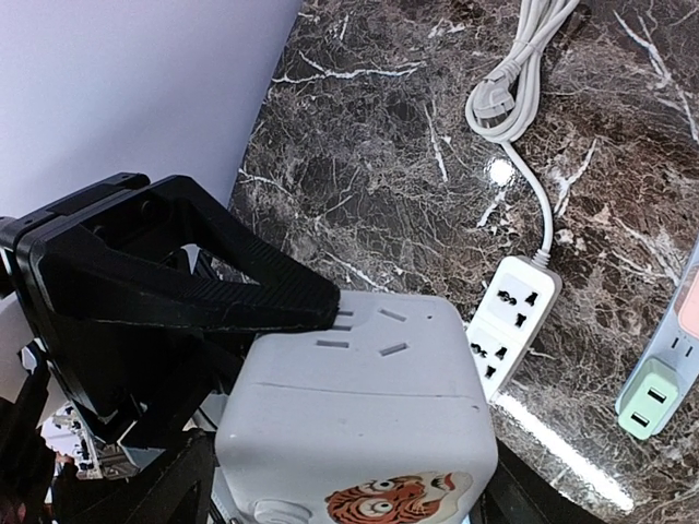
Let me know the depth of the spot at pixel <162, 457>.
The spot at pixel <162, 457> sits about 7.3 centimeters away.

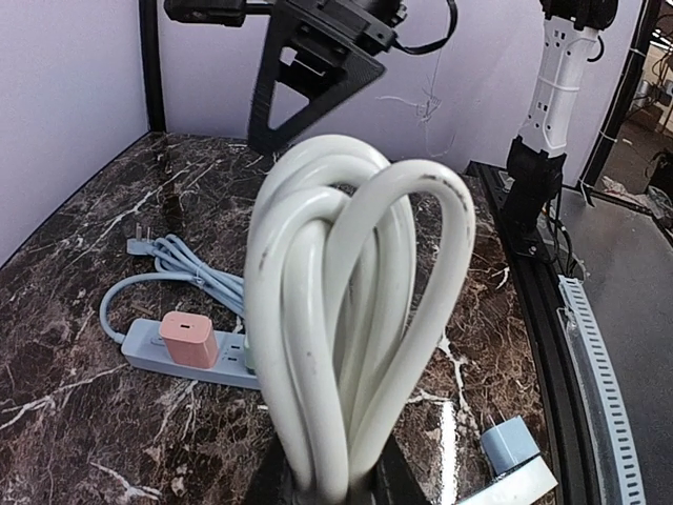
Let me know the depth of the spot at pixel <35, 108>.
The spot at pixel <35, 108> sits about 40.3 centimeters away.

